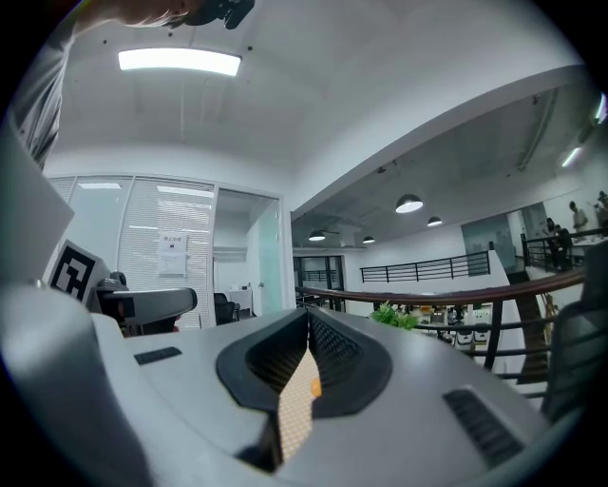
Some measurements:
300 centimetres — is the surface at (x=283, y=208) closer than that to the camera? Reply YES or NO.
YES

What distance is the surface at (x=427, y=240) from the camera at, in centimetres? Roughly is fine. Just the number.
500

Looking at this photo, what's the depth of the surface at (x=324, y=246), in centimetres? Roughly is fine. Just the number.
601

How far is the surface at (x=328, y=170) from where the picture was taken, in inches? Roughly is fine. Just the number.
62

